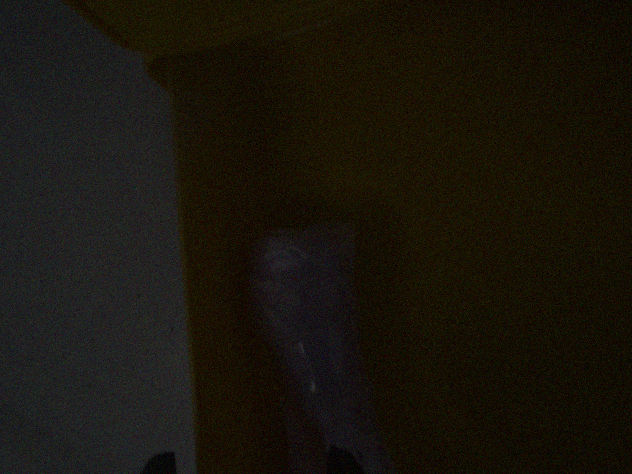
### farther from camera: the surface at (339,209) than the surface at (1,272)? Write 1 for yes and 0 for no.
0

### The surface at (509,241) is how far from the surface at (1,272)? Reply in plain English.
~25.7 centimetres

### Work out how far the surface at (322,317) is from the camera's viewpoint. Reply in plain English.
12.1 centimetres or so.

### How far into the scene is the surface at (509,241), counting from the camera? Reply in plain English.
14.5 centimetres from the camera.

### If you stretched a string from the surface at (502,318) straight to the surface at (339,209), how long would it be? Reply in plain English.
Around 6.8 centimetres, point to point.

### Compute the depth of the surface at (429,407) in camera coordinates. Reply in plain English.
Its depth is about 14.3 centimetres.

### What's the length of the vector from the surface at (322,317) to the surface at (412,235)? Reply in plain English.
~5.1 centimetres

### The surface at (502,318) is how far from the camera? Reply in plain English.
It's about 14.3 centimetres away.

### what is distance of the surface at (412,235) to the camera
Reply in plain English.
Roughly 15.1 centimetres from the viewpoint.

